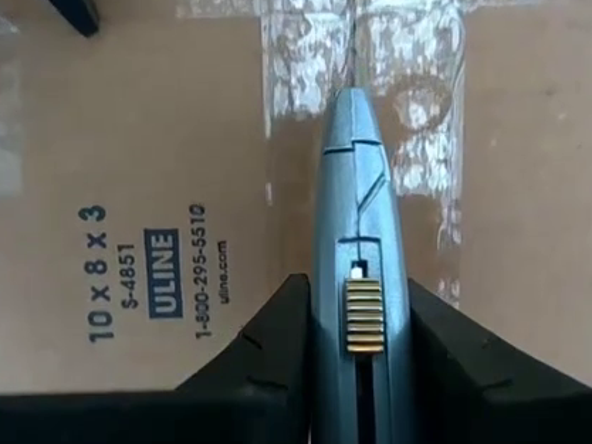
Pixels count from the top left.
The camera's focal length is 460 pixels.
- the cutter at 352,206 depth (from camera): 8.9 cm
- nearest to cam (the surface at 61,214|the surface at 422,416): the surface at 422,416
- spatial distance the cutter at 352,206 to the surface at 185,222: 5.3 cm
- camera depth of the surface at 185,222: 12.4 cm
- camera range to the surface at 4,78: 11.8 cm
